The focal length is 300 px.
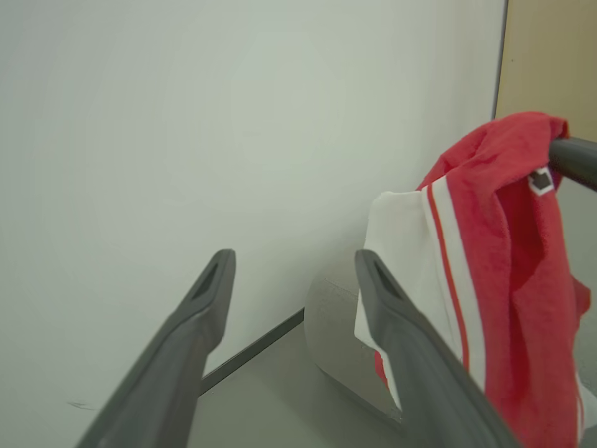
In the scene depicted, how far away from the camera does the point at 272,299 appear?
91.4cm

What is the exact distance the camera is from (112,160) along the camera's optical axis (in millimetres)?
580

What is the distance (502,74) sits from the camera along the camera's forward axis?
1.635 m

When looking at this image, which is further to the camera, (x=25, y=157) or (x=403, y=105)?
(x=403, y=105)

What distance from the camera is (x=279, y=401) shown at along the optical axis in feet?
2.541

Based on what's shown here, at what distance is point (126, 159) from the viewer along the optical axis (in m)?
0.596

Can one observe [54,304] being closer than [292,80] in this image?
Yes

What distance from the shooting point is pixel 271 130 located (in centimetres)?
78.8

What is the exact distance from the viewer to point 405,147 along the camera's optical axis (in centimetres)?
119.5

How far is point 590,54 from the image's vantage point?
1.314m

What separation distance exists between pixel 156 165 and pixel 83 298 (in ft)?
0.997

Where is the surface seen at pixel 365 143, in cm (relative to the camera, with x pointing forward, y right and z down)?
(103.0, 22.8, -27.3)

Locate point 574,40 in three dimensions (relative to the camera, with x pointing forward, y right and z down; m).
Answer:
(1.315, 1.258, -0.840)

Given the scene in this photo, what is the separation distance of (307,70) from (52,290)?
76.6 cm

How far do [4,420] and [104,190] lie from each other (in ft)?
1.584

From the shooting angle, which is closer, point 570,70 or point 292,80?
point 292,80

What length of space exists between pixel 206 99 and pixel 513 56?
5.447 ft

